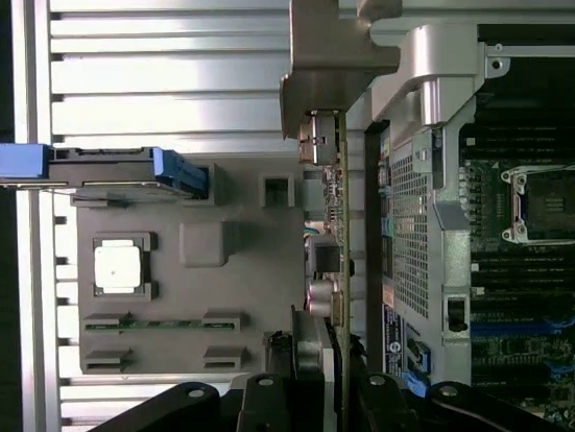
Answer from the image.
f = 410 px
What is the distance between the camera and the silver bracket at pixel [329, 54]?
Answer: 10.0 centimeters.
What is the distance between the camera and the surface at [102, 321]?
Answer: 37.3 centimeters.
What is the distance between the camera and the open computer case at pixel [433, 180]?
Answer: 25.0 centimeters.
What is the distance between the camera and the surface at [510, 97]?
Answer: 34.3 centimeters.
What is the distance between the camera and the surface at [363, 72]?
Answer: 10.2 centimeters.
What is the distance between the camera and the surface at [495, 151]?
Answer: 38.2 centimeters.
